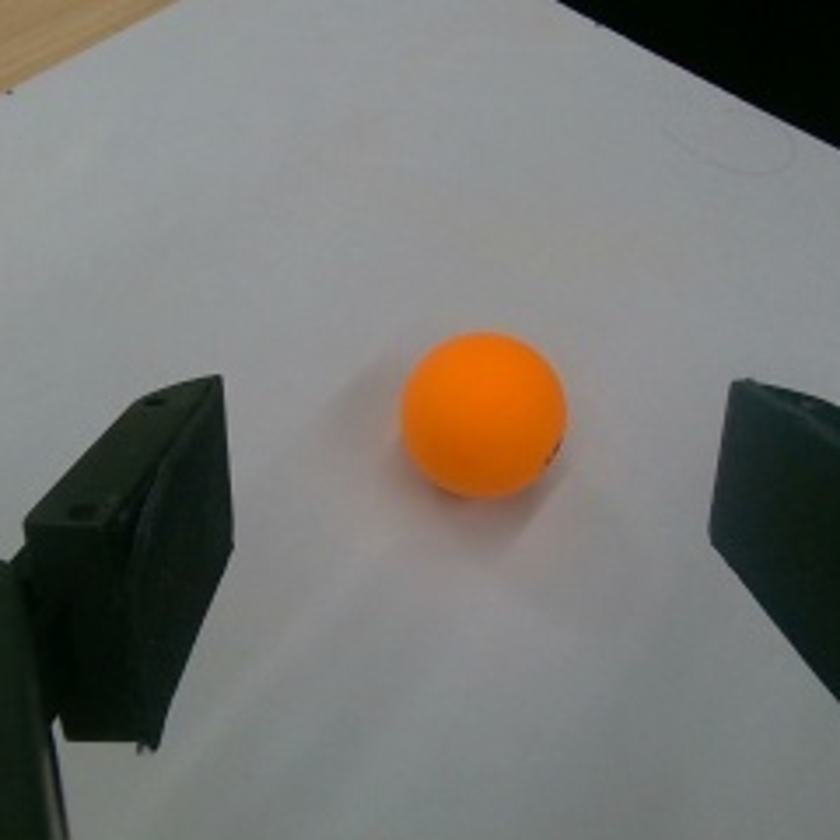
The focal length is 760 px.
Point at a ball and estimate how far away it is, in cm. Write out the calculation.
Position in the image: (488, 414)
Edges: (483, 334), (483, 498)
Size in pixels = 498 - 334 = 164 px
Physical size ≈ 3.9 cm
Distance from the camera = focal length * physical size / size in pixels = 760 * 3.9 / 164 = 18.1 cm
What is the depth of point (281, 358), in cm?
21.1
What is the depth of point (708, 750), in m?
0.172
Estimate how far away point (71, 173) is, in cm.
23.7
